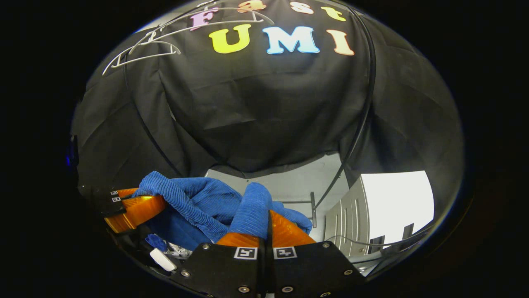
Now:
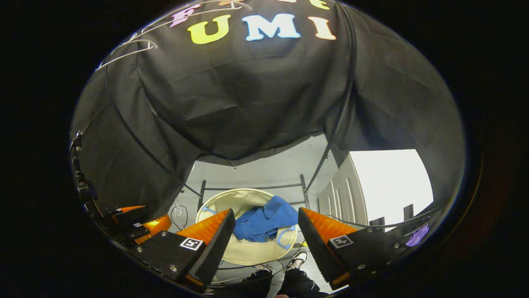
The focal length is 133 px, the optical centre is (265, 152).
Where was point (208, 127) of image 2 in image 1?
[226, 139]
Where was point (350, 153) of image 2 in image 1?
[362, 175]
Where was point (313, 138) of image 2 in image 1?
[327, 157]
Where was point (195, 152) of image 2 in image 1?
[210, 161]
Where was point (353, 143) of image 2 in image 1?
[366, 164]
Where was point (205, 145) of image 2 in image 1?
[220, 155]
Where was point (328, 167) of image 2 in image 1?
[339, 186]
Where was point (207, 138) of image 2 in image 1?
[223, 149]
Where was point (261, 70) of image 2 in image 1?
[281, 86]
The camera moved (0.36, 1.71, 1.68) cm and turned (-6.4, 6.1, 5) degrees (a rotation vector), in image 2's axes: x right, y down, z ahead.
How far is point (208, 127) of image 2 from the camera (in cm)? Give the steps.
In image 1: (226, 139)
Lens distortion: small
Without the rotation = (226, 139) rotated by (6.4, -6.1, -5) degrees = (208, 127)
Parallax in x = 208 − 208 = 0 px, too small to triangulate
Depth ≈ 93.3 cm
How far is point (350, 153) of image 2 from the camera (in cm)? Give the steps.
In image 1: (362, 175)
Lens distortion: too large to triangulate
Depth ≈ 45.2 cm
